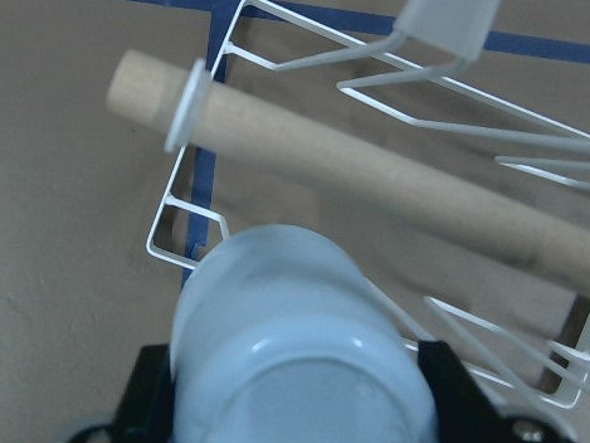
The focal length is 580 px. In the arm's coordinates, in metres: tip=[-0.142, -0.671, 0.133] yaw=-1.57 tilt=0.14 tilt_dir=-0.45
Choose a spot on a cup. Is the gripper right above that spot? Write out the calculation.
Cup: at (291, 341)
Going straight down, the gripper lands at: (293, 374)
Offset right in the image ≈ -0.003 m
Offset up in the image ≈ 0.017 m
Image right, in the arm's axes = (cos(yaw), sin(yaw)) = (cos(-1.57), sin(-1.57)) = (0.001, -1.000)
Image up, in the arm's axes = (-sin(yaw), cos(yaw)) = (1.000, 0.001)
Move = offset right × image right + offset up × image up = -0.003 × (0.001, -1.000) + 0.017 × (1.000, 0.001) = (0.017, 0.003) m
Target = tip + move = (-0.142, -0.671) + (0.017, 0.003) = (-0.125, -0.668) m
Distance to move = √(0.017² + 0.003²) = 0.017 m
Lined up (within 0.02 m)? 0.017 < 0.02, so yes
